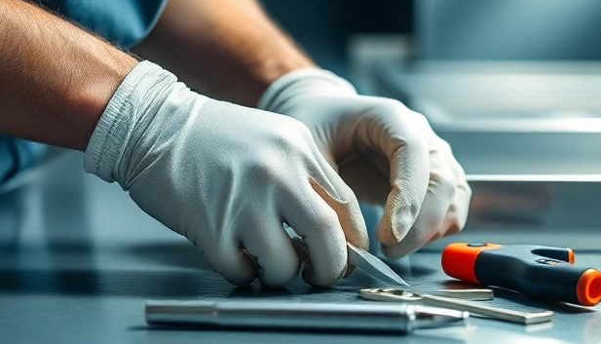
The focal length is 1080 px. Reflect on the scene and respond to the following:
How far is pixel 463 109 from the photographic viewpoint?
2042 mm

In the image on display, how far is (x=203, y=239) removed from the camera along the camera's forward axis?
3.02 ft

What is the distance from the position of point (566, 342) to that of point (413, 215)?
261 millimetres

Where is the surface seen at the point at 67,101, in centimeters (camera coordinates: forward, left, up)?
(95, 20, 6)

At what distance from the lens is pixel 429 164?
100 cm

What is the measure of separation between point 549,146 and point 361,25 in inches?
92.3

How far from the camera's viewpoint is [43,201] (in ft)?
4.67

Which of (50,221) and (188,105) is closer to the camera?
(188,105)

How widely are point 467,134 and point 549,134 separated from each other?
122 millimetres

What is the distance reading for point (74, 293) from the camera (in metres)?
0.90

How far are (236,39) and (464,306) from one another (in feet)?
2.63

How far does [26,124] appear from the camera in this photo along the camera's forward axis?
966mm

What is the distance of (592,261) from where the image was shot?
992 millimetres

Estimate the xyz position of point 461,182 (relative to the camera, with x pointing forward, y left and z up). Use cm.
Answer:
(102, -15, -1)

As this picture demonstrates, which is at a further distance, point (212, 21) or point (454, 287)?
point (212, 21)

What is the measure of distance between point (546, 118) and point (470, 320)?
939mm

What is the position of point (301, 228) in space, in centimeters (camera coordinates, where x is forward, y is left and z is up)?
(88, 0, -5)

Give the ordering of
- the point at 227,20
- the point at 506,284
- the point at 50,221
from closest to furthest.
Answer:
the point at 506,284
the point at 50,221
the point at 227,20

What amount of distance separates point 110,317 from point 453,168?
369 millimetres

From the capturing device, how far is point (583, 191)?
1039 mm

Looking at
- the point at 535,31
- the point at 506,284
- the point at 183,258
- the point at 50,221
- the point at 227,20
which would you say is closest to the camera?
the point at 506,284

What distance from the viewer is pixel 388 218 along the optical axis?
939 mm

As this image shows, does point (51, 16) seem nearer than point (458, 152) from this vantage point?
Yes
